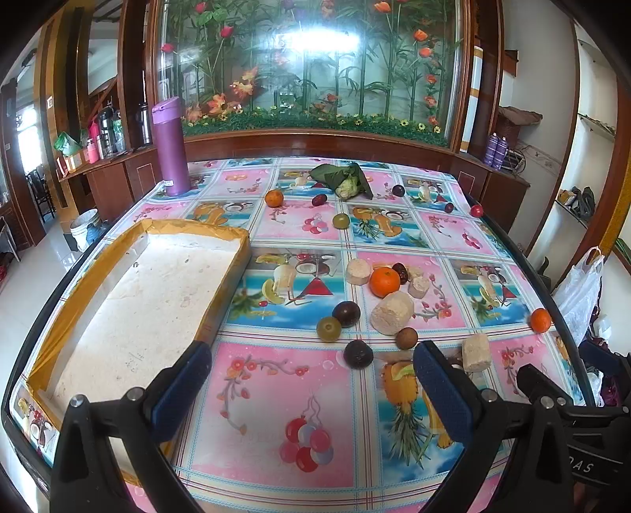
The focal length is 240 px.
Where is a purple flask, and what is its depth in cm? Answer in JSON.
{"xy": [170, 148], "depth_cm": 39.6}
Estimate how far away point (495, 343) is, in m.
0.214
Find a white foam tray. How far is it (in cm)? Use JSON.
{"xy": [150, 292], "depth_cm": 25.0}
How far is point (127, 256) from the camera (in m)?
0.269
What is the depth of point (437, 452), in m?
0.136
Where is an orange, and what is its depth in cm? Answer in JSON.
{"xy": [384, 281], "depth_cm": 25.3}
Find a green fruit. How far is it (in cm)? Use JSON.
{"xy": [328, 328], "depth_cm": 20.9}
